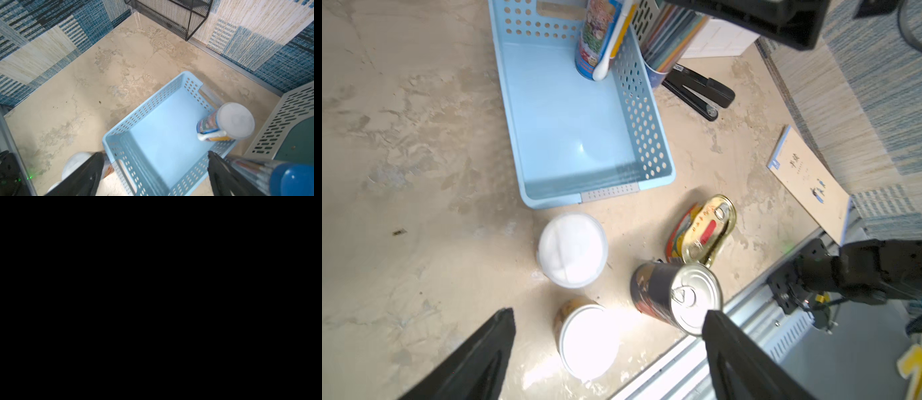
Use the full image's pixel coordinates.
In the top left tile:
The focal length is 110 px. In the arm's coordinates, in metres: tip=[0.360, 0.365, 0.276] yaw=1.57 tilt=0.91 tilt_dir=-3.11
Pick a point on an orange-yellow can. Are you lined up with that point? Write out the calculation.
Orange-yellow can: at (225, 121)
Where the gripper would land if lowered straight down: (159, 156)
Gap right in the image ≈ 0.129 m
Gap up in the image ≈ 0.057 m
Image right, in the arm's axes = (cos(yaw), sin(yaw)) = (cos(1.57), sin(1.57)) = (0.001, 1.000)
Image up, in the arm's axes = (-sin(yaw), cos(yaw)) = (-1.000, 0.001)
Move = gap right × image right + gap up × image up = 0.129 × (0.001, 1.000) + 0.057 × (-1.000, 0.001) = (-0.057, 0.129) m
Target = tip + move = (0.360, 0.365) + (-0.057, 0.129) = (0.303, 0.494) m
Distance to move = √((-0.057)² + 0.129²) = 0.141 m
Lined up (within 0.02 m)? 0.141 ≥ 0.02, so no
